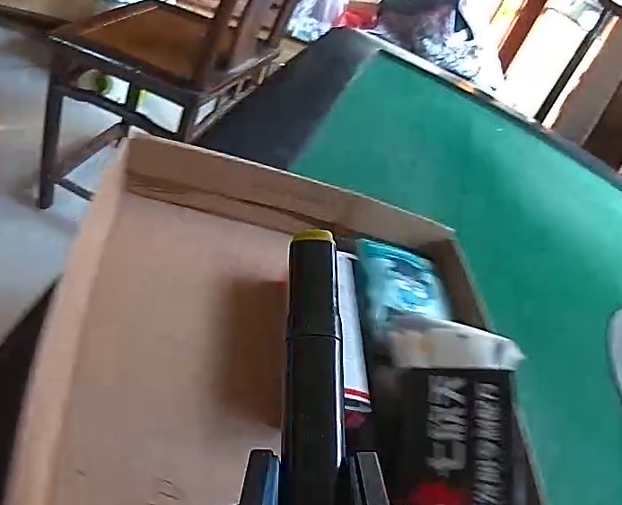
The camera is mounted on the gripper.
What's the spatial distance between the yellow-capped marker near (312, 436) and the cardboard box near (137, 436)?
approx. 12.5 cm
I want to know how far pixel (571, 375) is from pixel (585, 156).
approx. 48.7 cm
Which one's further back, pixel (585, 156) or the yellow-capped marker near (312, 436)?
pixel (585, 156)
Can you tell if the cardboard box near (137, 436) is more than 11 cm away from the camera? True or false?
true
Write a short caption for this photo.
Gripper holding a marker above a cardboard box
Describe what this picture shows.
A gripper holds a black marker with a yellow end over an open cardboard box containing a few packaged items, on a table with a green surface near a wooden chair.
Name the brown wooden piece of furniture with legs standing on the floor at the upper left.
A wooden chair
